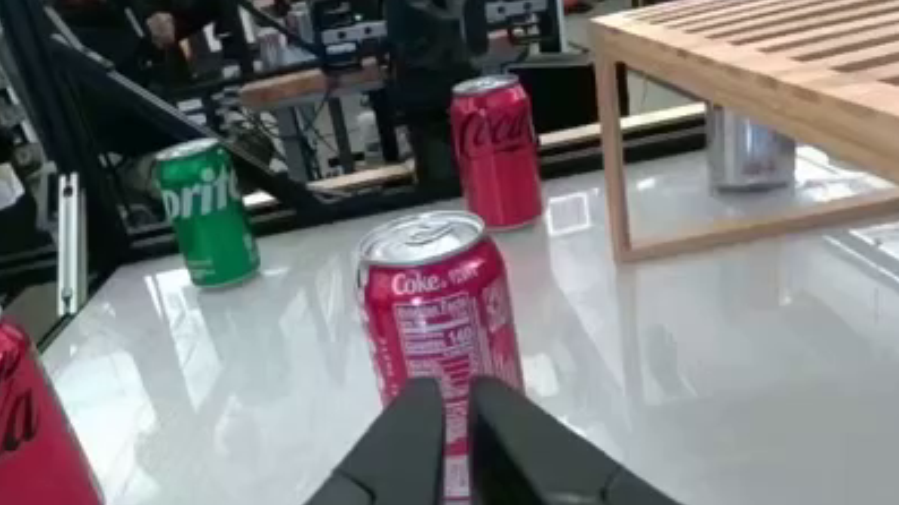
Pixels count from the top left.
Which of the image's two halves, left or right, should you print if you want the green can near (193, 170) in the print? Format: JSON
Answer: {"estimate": "left"}
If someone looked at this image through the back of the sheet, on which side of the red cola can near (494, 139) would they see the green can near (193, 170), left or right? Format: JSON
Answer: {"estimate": "right"}
